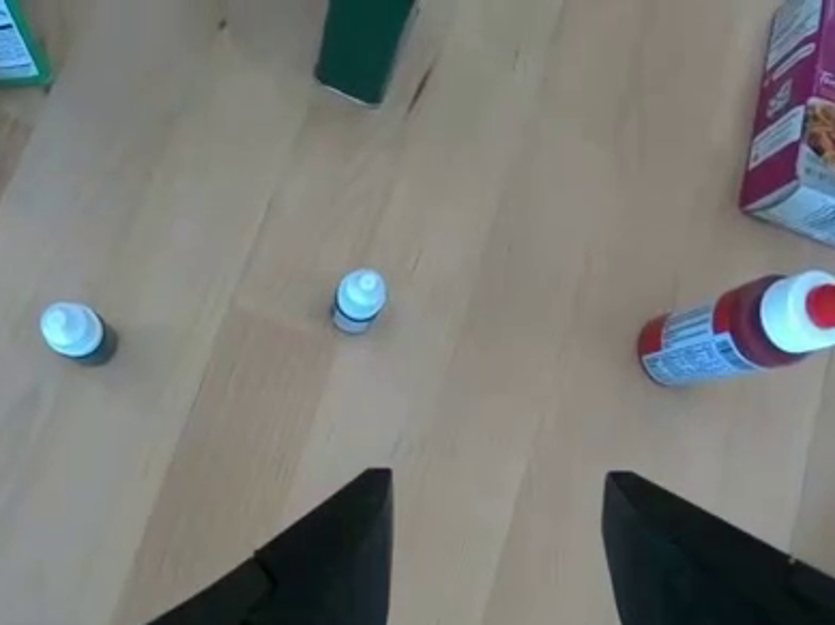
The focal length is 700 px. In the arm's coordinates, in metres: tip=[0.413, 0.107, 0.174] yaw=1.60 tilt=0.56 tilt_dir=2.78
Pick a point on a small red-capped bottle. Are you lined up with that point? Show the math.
Small red-capped bottle: pixel (780, 318)
Going straight down, the gripper lands at: (363, 494)
Error right in the image: about 0.134 m
Error up in the image: about 0.062 m
Image right, in the arm's axes = (cos(yaw), sin(yaw)) = (cos(1.60), sin(1.60)) = (-0.029, 1.000)
Image up, in the arm's axes = (-sin(yaw), cos(yaw)) = (-1.000, -0.029)
Move = error right * image right + error up * image up = 0.134 * (-0.029, 1.000) + 0.062 * (-1.000, -0.029) = (-0.066, 0.132) m
Target = tip + move = (0.413, 0.107) + (-0.066, 0.132) = (0.347, 0.239) m
Length of the move = sqrt((-0.066)^2 + 0.132^2) = 0.148 m
Lined up (within 0.02 m)? 0.148 >= 0.02, so no
